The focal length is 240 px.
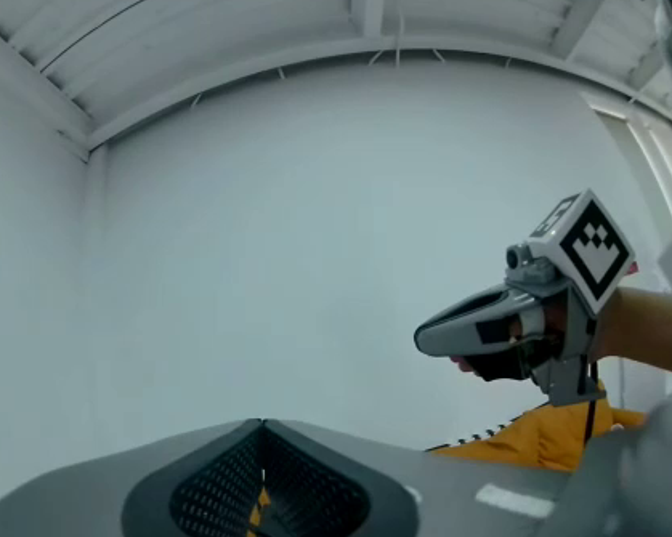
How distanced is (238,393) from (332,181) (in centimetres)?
106.6

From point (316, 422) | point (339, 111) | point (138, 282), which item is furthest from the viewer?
point (339, 111)

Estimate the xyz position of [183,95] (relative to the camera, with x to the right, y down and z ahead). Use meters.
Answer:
(-0.865, -1.144, 1.190)

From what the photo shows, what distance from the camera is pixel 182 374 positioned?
2.799 feet

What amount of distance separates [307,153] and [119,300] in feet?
4.117

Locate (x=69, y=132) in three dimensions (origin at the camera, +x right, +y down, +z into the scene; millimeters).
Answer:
(-1636, -1026, 909)

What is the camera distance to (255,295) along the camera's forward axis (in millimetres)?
989

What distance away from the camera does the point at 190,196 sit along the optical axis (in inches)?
43.86

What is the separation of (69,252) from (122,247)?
0.344 m

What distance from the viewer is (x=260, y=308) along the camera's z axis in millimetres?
974

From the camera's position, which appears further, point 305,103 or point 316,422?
point 305,103

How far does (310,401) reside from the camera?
879mm

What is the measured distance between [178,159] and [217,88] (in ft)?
2.101

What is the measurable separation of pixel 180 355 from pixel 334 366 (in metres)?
0.689

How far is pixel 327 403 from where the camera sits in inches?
34.81

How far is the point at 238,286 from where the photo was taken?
99.4 centimetres

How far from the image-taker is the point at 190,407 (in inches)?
32.01

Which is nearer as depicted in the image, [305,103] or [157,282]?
[157,282]

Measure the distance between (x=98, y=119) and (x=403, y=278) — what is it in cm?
223.6

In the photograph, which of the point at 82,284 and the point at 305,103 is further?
the point at 305,103

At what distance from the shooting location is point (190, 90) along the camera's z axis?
46.57 inches

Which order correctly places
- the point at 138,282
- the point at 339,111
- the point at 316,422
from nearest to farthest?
the point at 316,422 → the point at 138,282 → the point at 339,111

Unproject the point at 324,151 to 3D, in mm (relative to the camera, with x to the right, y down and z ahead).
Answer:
(-38, -606, 1233)
